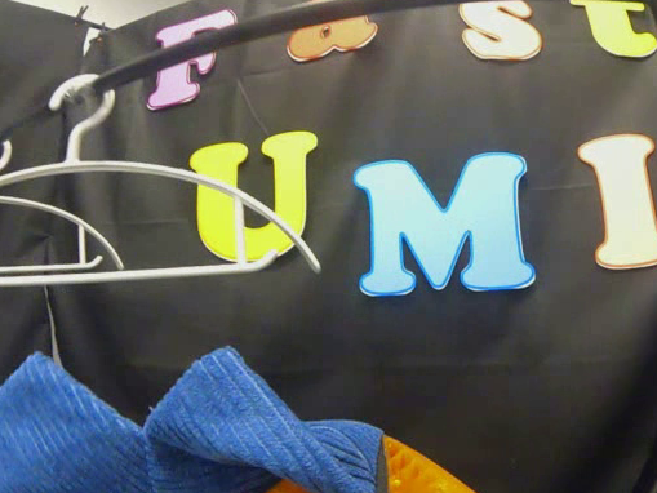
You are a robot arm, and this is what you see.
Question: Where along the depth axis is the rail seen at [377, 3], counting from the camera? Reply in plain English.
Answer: The range from the camera to the rail seen at [377, 3] is 0.183 meters.

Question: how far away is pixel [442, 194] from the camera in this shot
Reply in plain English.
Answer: Pixel [442, 194] has a depth from the camera of 0.784 meters.

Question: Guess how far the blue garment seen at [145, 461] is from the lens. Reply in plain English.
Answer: From the viewpoint of this photo, the blue garment seen at [145, 461] is 0.114 meters away.

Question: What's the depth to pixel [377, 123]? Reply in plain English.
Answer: The range from the camera to pixel [377, 123] is 0.835 meters.

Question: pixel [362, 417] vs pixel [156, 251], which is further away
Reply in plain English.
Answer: As for pixel [362, 417] and pixel [156, 251], the farther away is pixel [156, 251].

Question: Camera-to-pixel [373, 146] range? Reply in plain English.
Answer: In camera coordinates, pixel [373, 146] has a depth of 0.833 meters.

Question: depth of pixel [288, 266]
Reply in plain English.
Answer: Seen from the camera, pixel [288, 266] lies at a depth of 0.835 meters.

